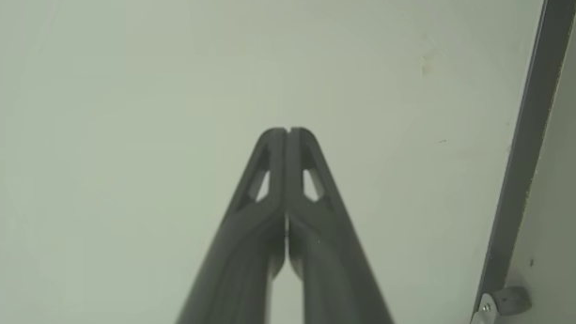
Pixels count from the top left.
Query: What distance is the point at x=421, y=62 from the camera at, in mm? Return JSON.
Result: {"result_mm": 617}
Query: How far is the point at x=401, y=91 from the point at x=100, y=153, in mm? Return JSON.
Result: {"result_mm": 426}
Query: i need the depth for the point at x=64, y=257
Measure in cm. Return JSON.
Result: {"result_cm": 70.9}
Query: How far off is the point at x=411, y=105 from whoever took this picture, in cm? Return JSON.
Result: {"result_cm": 65.1}
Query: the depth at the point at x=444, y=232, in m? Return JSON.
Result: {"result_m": 0.792}
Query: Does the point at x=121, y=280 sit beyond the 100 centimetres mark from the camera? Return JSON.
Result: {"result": false}
